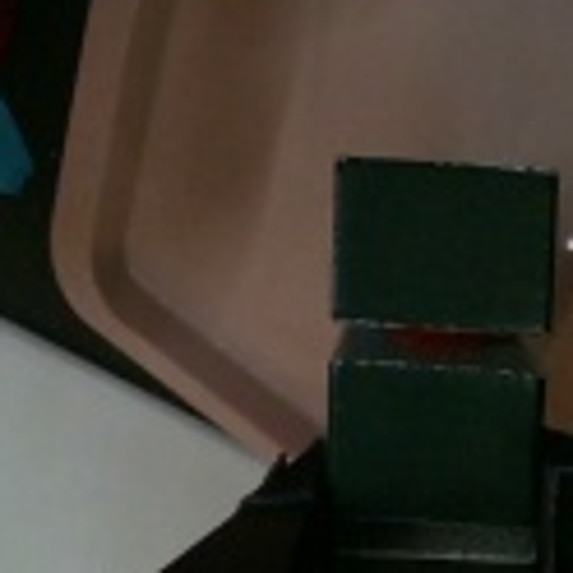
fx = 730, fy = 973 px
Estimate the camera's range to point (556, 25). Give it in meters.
It's 0.195 meters away.
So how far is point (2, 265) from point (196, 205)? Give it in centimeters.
8.0 centimeters or so.
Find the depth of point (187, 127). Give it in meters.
0.236 meters, roughly.
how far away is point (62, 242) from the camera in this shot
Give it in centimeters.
Roughly 24.5 centimeters.
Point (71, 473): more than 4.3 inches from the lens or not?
yes
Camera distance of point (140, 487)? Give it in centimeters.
It's roughly 26.7 centimeters from the lens.
